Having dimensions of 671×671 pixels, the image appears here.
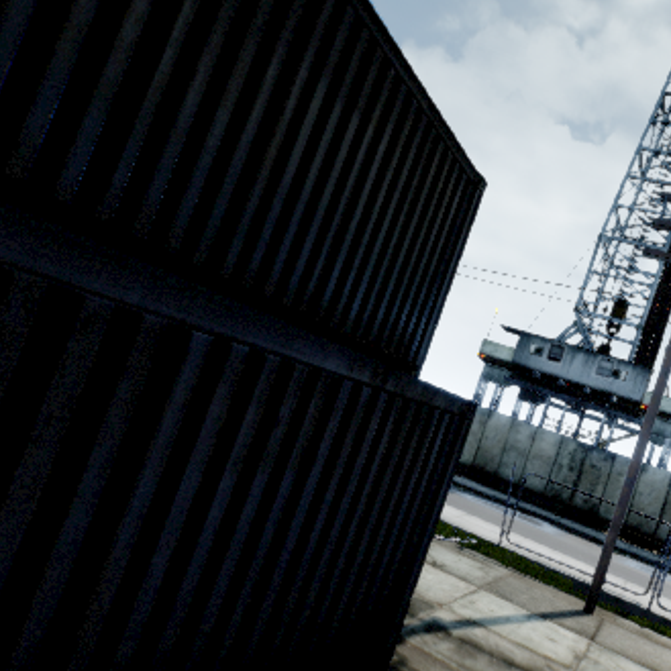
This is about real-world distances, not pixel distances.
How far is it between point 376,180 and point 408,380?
2518mm

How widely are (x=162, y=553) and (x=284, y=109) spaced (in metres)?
3.53

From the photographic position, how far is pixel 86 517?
2918mm

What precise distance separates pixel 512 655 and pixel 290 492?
6.07 metres

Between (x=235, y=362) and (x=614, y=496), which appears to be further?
(x=614, y=496)

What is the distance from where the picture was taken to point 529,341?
34.0 metres

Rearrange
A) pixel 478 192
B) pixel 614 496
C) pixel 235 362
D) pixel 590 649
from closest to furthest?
pixel 235 362 → pixel 478 192 → pixel 590 649 → pixel 614 496

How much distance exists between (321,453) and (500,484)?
27.2 metres

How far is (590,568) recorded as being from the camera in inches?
680

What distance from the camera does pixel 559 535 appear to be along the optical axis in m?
23.2

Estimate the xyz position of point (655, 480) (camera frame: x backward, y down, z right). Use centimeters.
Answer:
(-2653, 625, 1381)

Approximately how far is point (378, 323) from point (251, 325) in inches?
169

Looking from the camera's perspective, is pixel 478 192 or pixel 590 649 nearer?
pixel 478 192

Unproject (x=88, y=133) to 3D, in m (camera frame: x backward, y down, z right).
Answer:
(-4.07, -1.18, -1.42)

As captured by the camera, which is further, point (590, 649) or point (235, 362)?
point (590, 649)

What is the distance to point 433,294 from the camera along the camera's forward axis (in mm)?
8670

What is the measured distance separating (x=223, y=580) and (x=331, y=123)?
391 centimetres

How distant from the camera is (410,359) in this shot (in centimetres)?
865

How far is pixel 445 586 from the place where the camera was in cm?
1090

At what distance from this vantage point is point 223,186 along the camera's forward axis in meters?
5.05

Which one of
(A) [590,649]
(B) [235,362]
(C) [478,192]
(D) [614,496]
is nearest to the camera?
(B) [235,362]

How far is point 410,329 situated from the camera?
8.40 m

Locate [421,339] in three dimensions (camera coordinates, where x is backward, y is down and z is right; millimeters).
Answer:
(-8679, 57, 1173)
